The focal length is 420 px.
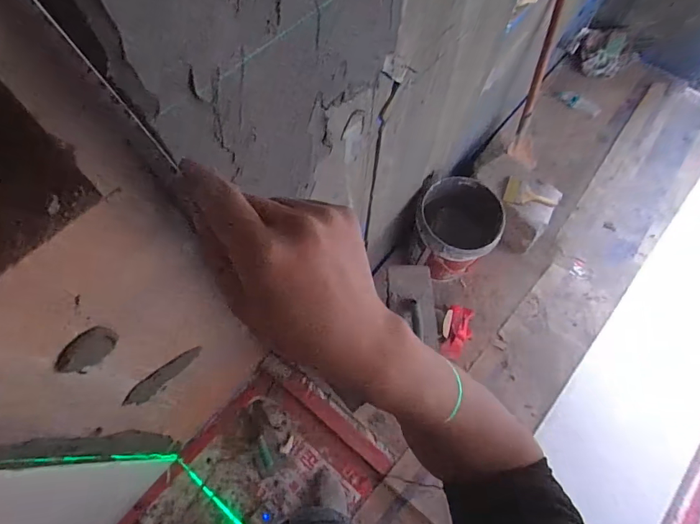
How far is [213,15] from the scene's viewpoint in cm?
39.9

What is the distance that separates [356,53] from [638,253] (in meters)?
1.778

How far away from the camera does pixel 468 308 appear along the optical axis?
169.8 centimetres

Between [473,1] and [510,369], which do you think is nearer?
[473,1]

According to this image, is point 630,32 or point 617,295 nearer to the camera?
point 617,295

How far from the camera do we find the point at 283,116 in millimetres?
576

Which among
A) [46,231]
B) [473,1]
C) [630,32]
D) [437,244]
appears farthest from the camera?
[630,32]

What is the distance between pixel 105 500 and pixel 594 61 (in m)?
3.017

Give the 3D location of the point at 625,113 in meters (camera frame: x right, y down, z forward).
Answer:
(1.425, -0.771, 2.164)

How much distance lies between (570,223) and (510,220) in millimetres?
300

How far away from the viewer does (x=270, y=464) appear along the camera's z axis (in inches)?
59.70

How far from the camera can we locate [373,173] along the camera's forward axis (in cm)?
102.6

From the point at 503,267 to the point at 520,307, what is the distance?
180 mm

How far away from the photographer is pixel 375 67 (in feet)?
2.282

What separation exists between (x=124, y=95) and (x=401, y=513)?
1.500 metres

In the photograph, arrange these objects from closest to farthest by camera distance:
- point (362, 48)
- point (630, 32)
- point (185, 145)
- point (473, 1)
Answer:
point (185, 145)
point (362, 48)
point (473, 1)
point (630, 32)

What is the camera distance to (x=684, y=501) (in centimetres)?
155.1

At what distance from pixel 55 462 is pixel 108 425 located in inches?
4.57

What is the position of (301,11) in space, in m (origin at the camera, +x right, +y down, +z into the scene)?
(-0.056, -0.290, 0.483)

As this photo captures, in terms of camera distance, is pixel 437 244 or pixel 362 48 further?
pixel 437 244

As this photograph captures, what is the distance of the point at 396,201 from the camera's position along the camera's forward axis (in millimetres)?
1457

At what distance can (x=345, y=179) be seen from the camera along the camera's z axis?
3.005 feet

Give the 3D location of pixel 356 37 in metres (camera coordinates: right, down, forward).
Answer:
(0.009, -0.323, 0.601)
